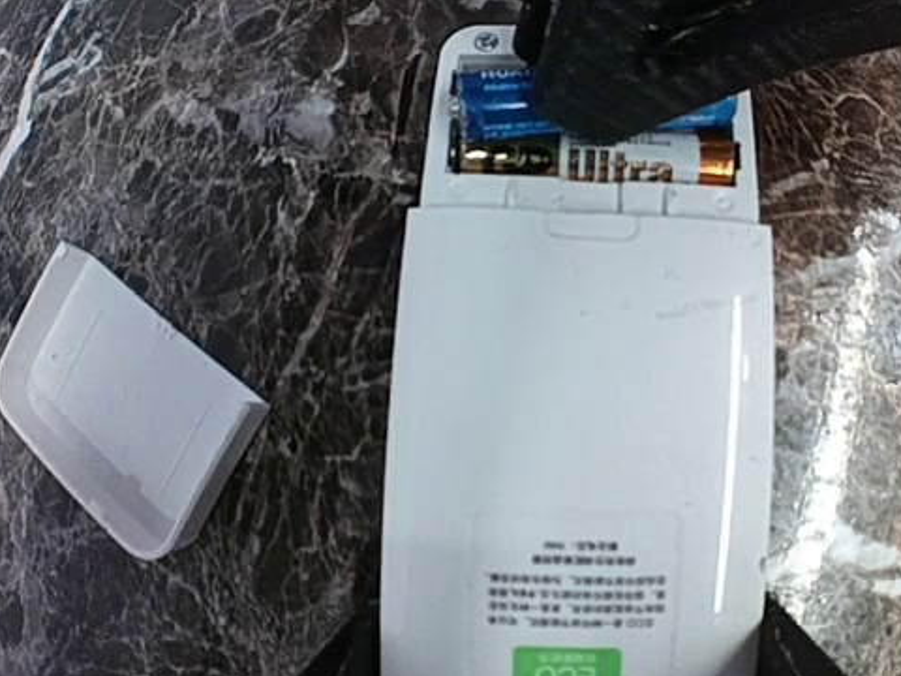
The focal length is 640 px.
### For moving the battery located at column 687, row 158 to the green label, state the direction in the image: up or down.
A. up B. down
B

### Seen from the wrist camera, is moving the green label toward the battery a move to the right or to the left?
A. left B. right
B

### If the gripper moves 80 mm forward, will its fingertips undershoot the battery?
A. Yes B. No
B

